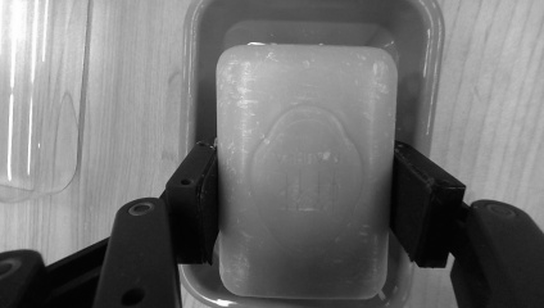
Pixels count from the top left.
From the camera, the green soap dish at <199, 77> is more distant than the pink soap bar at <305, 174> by 3.0 cm.
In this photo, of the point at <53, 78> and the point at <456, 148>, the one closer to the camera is the point at <456, 148>.
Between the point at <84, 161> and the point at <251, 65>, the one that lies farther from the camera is the point at <84, 161>.
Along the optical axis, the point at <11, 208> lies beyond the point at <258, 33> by 4.5 cm.
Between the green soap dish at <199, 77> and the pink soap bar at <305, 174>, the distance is 5.9 cm.
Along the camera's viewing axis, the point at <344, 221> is 7.7 cm out.
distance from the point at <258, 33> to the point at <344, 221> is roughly 8.1 cm
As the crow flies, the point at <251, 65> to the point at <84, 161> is 12.7 cm.
